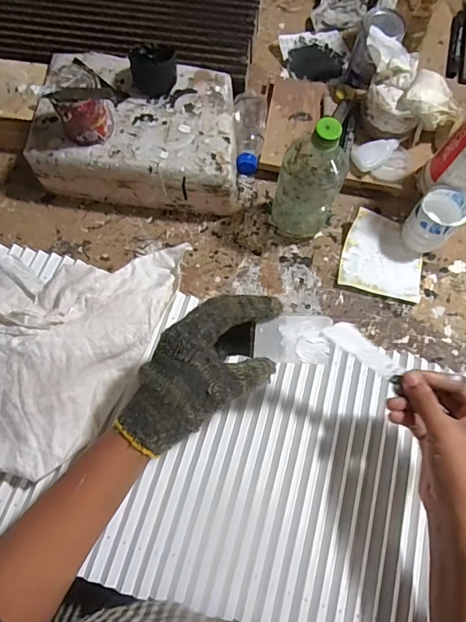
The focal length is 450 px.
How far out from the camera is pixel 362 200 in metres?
0.676

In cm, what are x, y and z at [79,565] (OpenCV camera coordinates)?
(-11.8, 19.6, 34.8)

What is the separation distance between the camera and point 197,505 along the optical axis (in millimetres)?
434

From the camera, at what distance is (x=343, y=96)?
682 mm

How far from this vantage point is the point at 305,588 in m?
0.408

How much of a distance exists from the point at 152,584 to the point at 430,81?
0.677 metres

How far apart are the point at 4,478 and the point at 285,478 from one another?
0.270 metres

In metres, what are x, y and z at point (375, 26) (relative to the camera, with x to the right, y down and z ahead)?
(0.195, -0.387, 0.615)

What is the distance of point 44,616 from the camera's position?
0.329 metres

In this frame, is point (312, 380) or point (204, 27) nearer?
point (312, 380)

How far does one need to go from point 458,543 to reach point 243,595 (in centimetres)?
19.2

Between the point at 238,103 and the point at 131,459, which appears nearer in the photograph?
the point at 131,459

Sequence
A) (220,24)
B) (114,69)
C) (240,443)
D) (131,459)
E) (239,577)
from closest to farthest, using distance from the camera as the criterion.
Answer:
(131,459)
(239,577)
(240,443)
(114,69)
(220,24)

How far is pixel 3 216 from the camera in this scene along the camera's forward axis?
24.98 inches

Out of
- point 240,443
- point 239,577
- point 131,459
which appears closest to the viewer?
point 131,459

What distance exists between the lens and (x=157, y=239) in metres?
0.648

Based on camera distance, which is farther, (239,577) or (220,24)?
(220,24)

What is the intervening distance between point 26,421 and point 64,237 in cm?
30.5

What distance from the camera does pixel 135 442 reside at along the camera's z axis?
1.145ft

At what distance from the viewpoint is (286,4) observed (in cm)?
76.2

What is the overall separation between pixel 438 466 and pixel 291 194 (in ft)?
1.143

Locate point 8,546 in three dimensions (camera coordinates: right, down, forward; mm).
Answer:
(-165, 173, 332)

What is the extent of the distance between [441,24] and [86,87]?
60.6 centimetres
